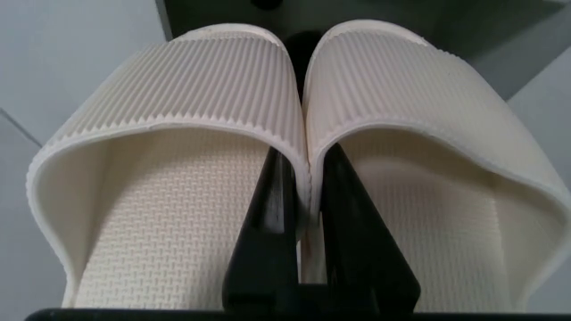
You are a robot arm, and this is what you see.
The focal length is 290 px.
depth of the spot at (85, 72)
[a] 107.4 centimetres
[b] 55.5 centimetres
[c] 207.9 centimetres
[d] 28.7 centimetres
d
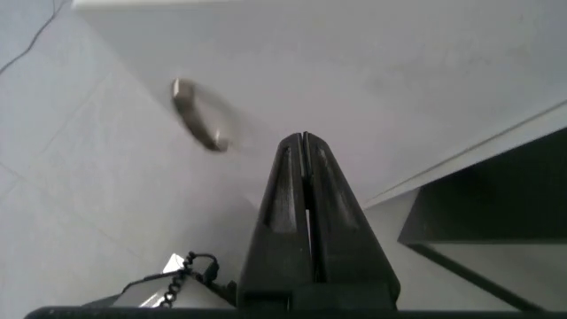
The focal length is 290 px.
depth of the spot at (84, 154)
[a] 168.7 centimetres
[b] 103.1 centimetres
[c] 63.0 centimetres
b
